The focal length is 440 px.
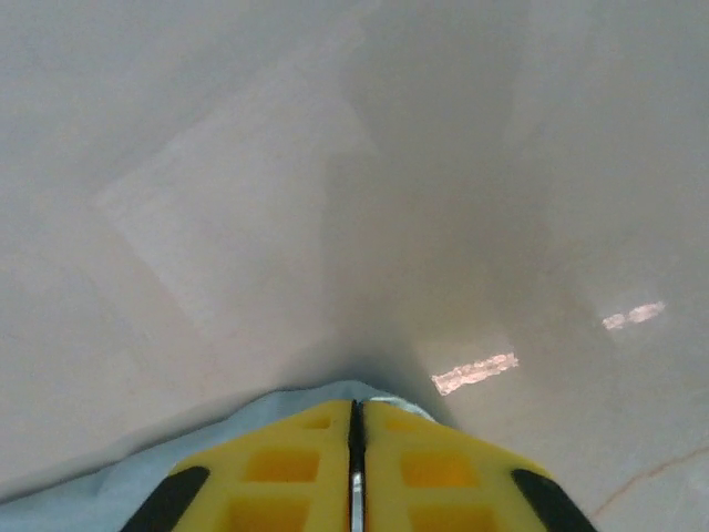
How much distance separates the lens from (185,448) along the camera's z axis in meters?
0.127

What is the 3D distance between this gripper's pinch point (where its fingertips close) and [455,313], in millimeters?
32

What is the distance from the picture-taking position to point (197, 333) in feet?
0.369

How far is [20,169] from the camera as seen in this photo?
0.100m

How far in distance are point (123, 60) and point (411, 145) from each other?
0.060m

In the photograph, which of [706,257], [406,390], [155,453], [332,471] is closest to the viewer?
[332,471]

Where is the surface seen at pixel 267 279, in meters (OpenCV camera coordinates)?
(-0.020, 0.003, 0.102)

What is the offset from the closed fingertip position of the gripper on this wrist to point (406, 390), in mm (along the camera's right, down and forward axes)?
(12, -2, 15)

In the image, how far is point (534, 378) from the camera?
101mm

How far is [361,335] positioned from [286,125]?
50 mm

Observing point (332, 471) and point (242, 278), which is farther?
point (242, 278)

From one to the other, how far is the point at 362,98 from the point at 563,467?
10.3 cm

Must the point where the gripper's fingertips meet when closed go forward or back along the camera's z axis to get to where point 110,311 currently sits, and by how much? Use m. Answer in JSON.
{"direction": "forward", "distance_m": 0.020}

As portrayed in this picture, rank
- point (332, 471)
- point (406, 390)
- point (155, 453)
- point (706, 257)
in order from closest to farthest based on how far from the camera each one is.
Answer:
point (332, 471) < point (706, 257) < point (406, 390) < point (155, 453)

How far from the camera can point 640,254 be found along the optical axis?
3.36 inches

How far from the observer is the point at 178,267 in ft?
0.344

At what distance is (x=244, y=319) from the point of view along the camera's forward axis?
108 mm

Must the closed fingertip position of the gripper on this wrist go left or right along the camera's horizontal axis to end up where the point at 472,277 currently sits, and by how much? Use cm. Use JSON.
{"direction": "right", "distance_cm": 2.4}

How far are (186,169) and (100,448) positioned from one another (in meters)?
0.102

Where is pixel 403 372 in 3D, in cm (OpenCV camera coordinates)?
(1.3, 2.6, 10.7)

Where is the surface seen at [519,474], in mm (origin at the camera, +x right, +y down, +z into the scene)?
(24, 30, 62)

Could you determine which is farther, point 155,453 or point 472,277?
point 155,453

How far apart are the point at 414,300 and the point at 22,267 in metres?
0.102

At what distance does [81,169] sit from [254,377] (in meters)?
0.065

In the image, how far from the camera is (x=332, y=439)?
0.072m

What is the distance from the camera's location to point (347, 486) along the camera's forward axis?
60 mm

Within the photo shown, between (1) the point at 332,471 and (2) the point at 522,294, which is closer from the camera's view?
(1) the point at 332,471
